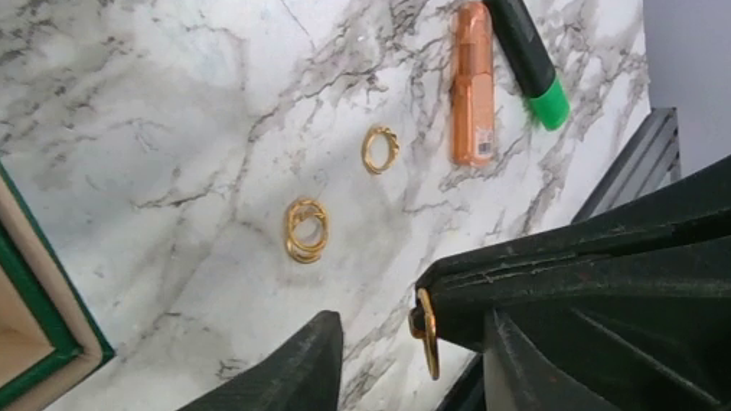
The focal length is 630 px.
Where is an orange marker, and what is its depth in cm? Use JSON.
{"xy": [475, 61], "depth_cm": 32.7}
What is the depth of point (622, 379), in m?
0.17
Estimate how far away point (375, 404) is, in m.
0.32
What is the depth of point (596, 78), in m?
0.49
